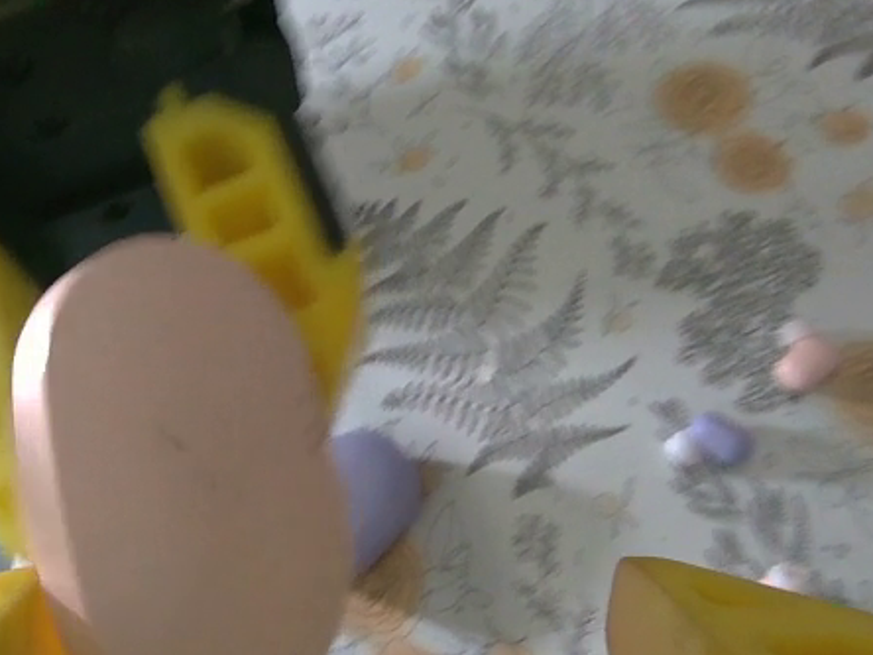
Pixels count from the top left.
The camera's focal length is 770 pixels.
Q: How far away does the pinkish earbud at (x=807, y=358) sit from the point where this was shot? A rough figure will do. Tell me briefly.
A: Roughly 11 inches from the viewpoint.
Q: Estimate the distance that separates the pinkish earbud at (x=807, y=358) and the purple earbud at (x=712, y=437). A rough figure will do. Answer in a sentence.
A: I'd say 2 inches.
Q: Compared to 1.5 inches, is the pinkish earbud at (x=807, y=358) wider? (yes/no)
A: No
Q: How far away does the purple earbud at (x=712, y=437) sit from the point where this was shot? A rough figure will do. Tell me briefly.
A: Depth: 10 inches.
